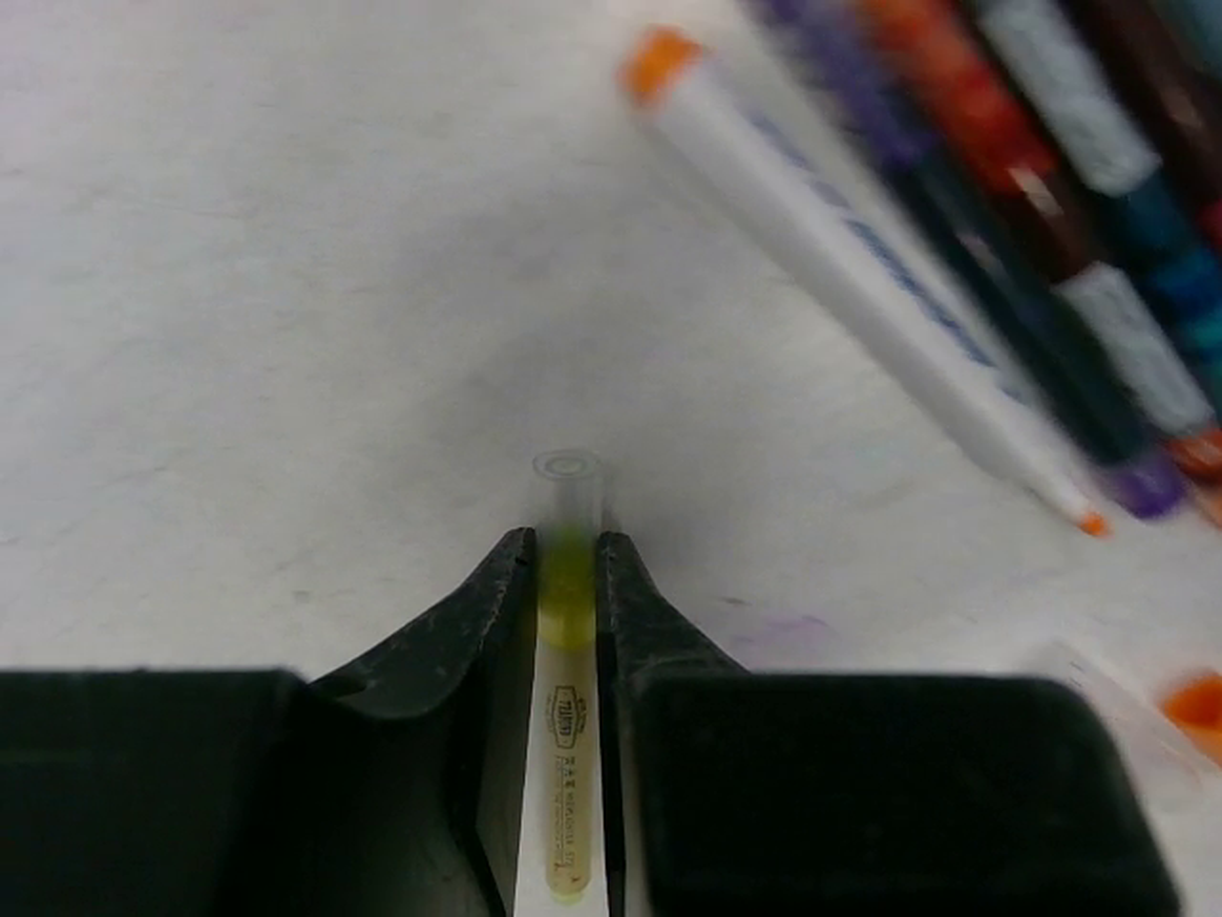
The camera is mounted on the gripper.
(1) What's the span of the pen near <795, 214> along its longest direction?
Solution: 11.2 cm.
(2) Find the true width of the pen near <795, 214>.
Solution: 1.3 cm.
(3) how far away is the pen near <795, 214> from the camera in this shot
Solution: 11.2 cm.
